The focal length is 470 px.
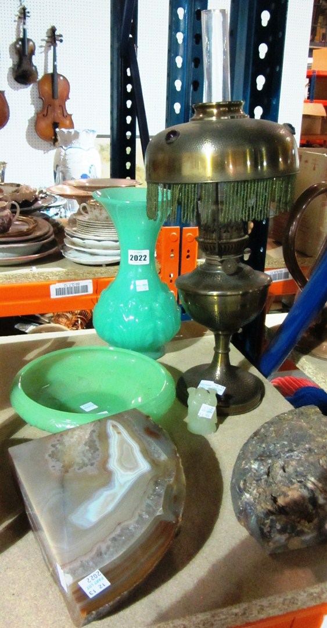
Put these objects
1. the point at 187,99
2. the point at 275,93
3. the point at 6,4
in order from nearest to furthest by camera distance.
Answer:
the point at 275,93, the point at 187,99, the point at 6,4

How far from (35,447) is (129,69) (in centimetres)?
102

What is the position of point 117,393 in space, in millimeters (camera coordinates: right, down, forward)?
(-61, 105, 620)

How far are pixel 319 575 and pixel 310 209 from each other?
912mm

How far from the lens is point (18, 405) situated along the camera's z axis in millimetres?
520

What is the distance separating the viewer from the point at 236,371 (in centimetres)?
67

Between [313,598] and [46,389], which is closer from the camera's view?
[313,598]

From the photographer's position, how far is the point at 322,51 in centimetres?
290

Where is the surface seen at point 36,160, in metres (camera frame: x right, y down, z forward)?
(-0.71, -0.86, 2.64)

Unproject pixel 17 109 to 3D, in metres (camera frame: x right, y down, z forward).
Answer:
(-0.79, -1.10, 2.54)

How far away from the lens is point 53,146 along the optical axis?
8.67ft

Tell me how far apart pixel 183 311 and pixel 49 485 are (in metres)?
0.58

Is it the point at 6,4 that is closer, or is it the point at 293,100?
the point at 6,4

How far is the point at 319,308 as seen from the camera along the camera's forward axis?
27.2 inches

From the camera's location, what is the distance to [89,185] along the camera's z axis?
4.43ft

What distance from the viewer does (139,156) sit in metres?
2.45

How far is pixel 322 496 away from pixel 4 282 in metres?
1.11

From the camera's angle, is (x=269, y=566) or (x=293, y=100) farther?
(x=293, y=100)

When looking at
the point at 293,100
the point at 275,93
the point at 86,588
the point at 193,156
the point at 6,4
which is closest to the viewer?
the point at 86,588

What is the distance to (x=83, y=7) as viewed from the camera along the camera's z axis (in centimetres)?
246

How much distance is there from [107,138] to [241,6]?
2106mm

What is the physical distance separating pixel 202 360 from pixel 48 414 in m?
0.32

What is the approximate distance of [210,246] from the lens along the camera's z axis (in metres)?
0.58
